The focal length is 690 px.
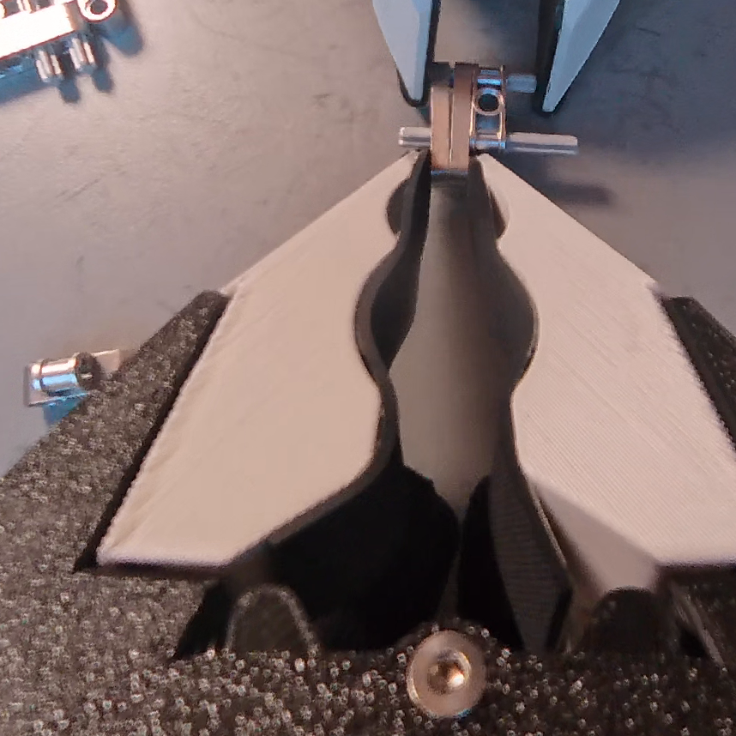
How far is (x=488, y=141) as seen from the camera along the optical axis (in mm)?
143

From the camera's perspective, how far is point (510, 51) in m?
0.156

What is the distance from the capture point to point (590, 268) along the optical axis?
97 millimetres

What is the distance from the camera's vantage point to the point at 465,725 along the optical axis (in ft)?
0.185

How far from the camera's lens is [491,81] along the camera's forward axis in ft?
0.473

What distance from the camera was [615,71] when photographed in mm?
153

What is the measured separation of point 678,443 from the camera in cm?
7.4

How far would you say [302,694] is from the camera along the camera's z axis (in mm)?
58

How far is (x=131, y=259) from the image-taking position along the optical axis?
0.162 meters
